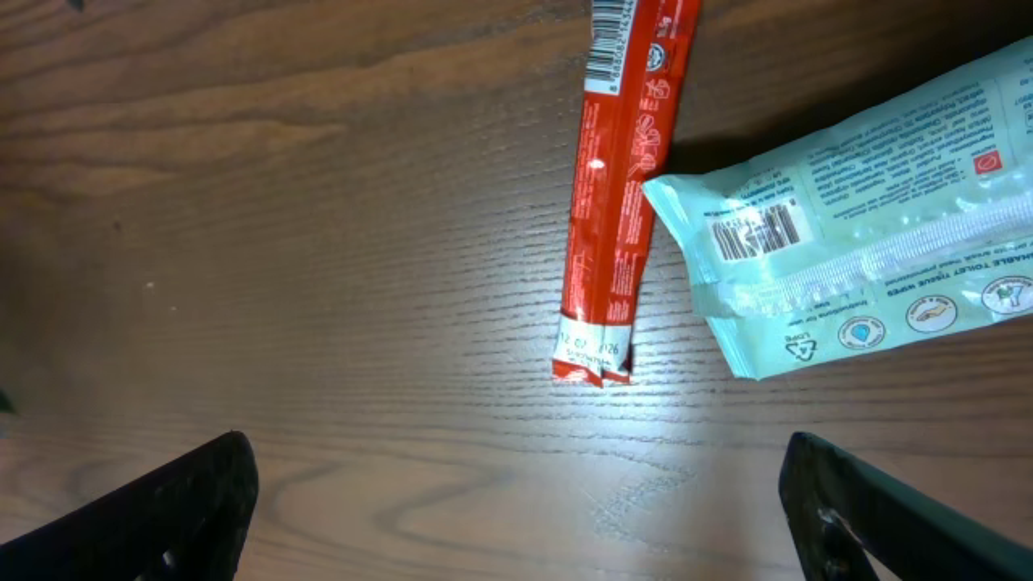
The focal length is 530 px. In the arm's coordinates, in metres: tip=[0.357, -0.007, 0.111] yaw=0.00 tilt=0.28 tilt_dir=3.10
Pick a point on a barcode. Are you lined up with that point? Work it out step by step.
Barcode: at (769, 228)
Where the gripper would land: (597, 266)
Gap right in the picture: about 0.052 m
Gap up in the picture: about 0.023 m
Picture right, in the arm's axes = (cos(yaw), sin(yaw)) = (cos(0.00), sin(0.00)) = (1.000, 0.000)
Picture up, in the arm's axes = (-sin(yaw), cos(yaw)) = (0.000, 1.000)
Move = gap right * picture right + gap up * picture up = 0.052 * (1.000, 0.000) + 0.023 * (0.000, 1.000) = (0.052, 0.023) m
Target = tip + move = (0.357, -0.007) + (0.052, 0.023) = (0.409, 0.016) m
Length of the move = sqrt(0.052^2 + 0.023^2) = 0.057 m
Lined up (within 0.02 m)? 0.057 >= 0.02, so no
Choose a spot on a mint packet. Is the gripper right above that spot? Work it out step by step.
Mint packet: at (856, 236)
Where the gripper would land: (597, 266)
Gap right in the picture: about 0.076 m
Gap up in the picture: about 0.023 m
Picture right, in the arm's axes = (cos(yaw), sin(yaw)) = (cos(0.00), sin(0.00)) = (1.000, 0.000)
Picture up, in the arm's axes = (-sin(yaw), cos(yaw)) = (0.000, 1.000)
Move = gap right * picture right + gap up * picture up = 0.076 * (1.000, 0.000) + 0.023 * (0.000, 1.000) = (0.076, 0.023) m
Target = tip + move = (0.357, -0.007) + (0.076, 0.023) = (0.433, 0.016) m
Length of the move = sqrt(0.076^2 + 0.023^2) = 0.079 m
Lined up (within 0.02 m)? 0.079 >= 0.02, so no
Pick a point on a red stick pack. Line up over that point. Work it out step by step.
Red stick pack: at (643, 29)
Where the gripper would land: (597, 266)
Gap right in the picture: about 0.009 m
Gap up in the picture: about 0.078 m
Picture right, in the arm's axes = (cos(yaw), sin(yaw)) = (cos(0.00), sin(0.00)) = (1.000, 0.000)
Picture up, in the arm's axes = (-sin(yaw), cos(yaw)) = (0.000, 1.000)
Move = gap right * picture right + gap up * picture up = 0.009 * (1.000, 0.000) + 0.078 * (0.000, 1.000) = (0.009, 0.078) m
Target = tip + move = (0.357, -0.007) + (0.009, 0.078) = (0.366, 0.071) m
Length of the move = sqrt(0.009^2 + 0.078^2) = 0.079 m
Lined up before moving (within 0.02 m)? 0.079 >= 0.02, so no
